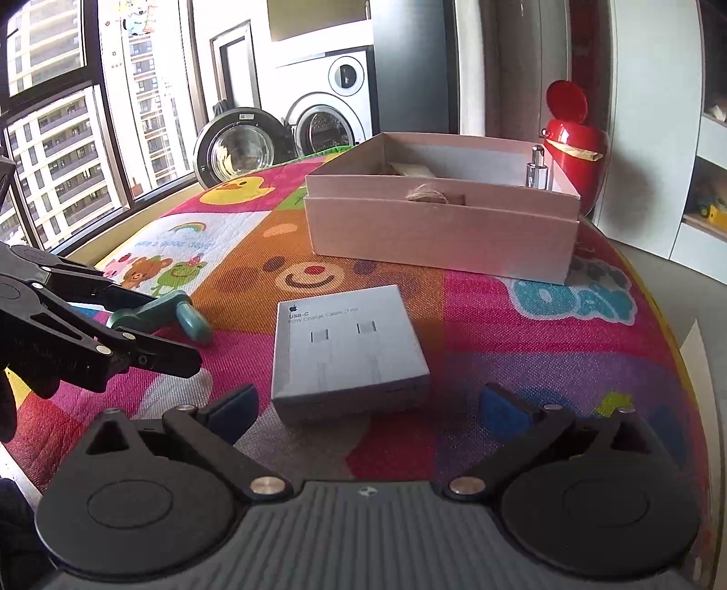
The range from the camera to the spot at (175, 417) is 3.0 inches.
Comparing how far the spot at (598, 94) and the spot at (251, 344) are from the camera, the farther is the spot at (598, 94).
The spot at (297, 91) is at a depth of 53.5 inches.
